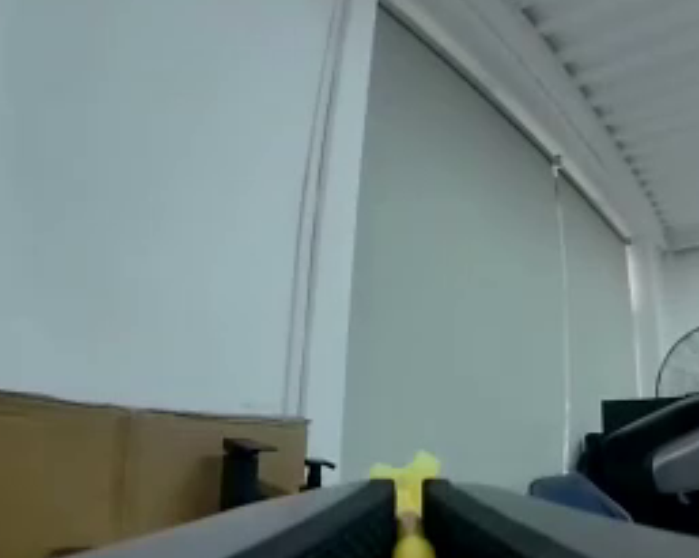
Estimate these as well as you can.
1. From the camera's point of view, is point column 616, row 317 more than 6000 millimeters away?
no
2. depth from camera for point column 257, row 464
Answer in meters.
about 0.58 meters
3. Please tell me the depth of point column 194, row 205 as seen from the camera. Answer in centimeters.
about 73 centimeters
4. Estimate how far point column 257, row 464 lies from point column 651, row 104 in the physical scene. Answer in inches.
about 125 inches
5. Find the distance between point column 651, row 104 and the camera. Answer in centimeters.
about 229 centimeters
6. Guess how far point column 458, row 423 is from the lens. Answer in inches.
about 57 inches
